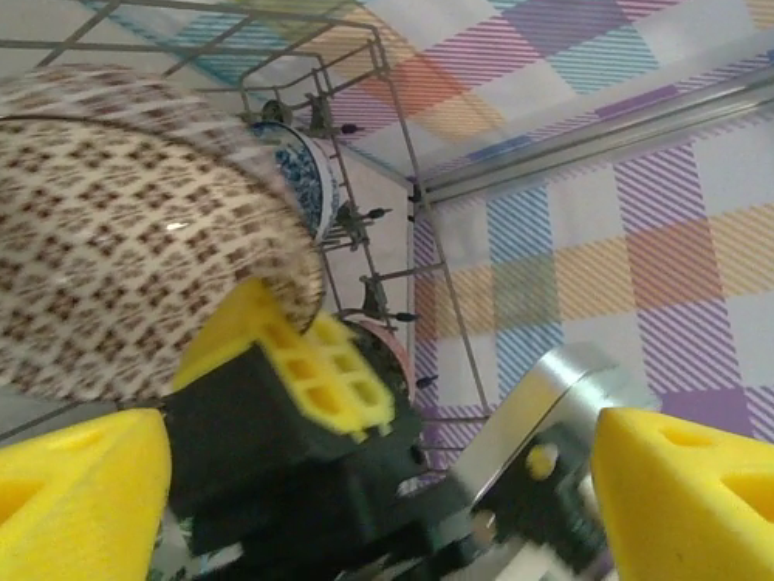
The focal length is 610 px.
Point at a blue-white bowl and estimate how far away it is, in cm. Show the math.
Pixel: (293, 146)
Edge pixels: (278, 122), (334, 219)
Size in the image = √((334 - 278)² + (219 - 122)²) = 112 px
Actual size ≈ 9.1 cm
Distance from the camera = focal length · actual size / size in the image = 610 · 9.1 / 112 = 49.6 cm
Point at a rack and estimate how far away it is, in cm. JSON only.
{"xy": [330, 55], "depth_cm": 60.2}
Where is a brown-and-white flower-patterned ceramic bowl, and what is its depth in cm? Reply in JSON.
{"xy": [65, 251], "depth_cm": 20.1}
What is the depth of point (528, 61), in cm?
61.4
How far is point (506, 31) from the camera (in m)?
0.572
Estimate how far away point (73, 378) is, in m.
0.216
